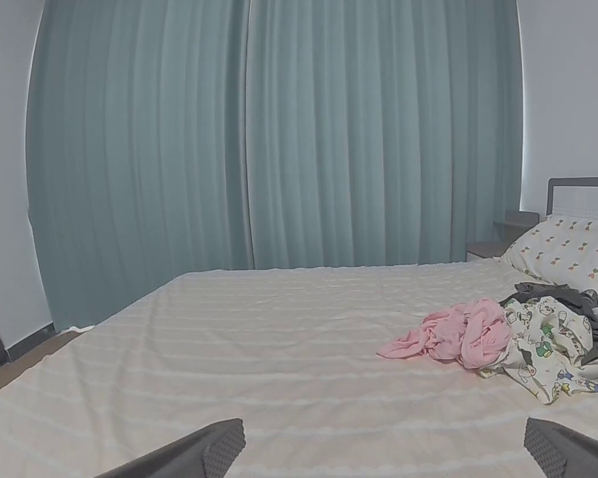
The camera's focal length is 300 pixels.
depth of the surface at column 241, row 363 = 25.2 in.
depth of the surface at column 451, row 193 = 63.1 in.
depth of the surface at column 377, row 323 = 30.6 in.
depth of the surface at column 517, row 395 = 14.8 in.
